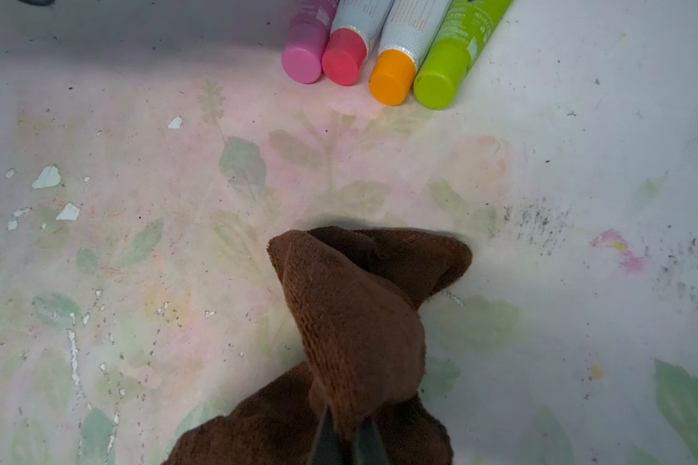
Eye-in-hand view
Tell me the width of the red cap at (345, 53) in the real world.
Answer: 3 cm.
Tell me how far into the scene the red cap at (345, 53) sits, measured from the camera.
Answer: 21 cm.
